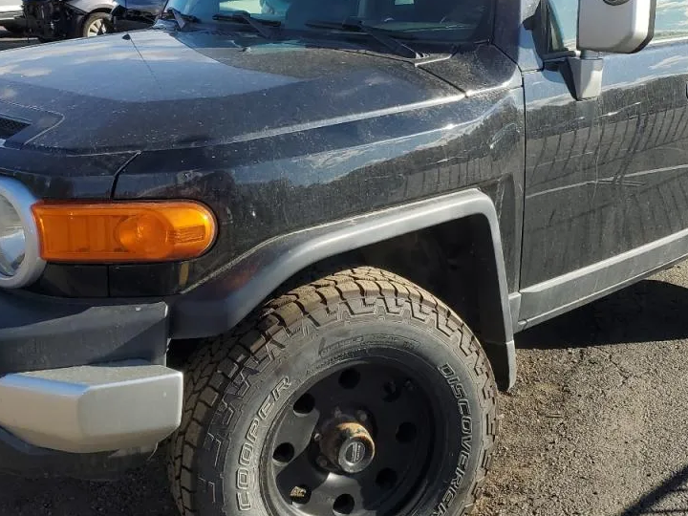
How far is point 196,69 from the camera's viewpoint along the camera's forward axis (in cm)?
296

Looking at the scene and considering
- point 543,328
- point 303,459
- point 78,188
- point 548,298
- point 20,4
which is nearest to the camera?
point 78,188

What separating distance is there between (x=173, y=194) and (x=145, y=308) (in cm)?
28

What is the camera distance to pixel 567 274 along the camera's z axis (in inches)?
135

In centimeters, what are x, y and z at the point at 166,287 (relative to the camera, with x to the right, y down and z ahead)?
(-42, 7, 241)

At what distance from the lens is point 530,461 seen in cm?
361

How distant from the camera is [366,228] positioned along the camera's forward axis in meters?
2.61

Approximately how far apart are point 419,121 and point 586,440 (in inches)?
63.1

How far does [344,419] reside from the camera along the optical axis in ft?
9.11

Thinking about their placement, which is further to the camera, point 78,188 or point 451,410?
point 451,410

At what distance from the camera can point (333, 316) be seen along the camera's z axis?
8.40 ft

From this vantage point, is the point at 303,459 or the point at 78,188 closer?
the point at 78,188

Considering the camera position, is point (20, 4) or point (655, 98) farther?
point (20, 4)

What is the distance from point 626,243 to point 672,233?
332mm

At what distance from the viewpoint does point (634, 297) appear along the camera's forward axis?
207 inches

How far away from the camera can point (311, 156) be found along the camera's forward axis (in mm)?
2525

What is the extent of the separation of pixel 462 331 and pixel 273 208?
0.73 metres

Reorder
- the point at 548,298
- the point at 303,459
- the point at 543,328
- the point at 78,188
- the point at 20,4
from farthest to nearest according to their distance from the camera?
the point at 20,4, the point at 543,328, the point at 548,298, the point at 303,459, the point at 78,188

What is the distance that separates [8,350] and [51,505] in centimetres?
120

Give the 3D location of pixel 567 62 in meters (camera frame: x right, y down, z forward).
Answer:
(0.72, -0.63, 3.17)

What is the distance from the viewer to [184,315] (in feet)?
7.87

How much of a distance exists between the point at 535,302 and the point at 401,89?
0.92 meters

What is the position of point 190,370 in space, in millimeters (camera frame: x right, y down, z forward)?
(-387, 282, 2555)
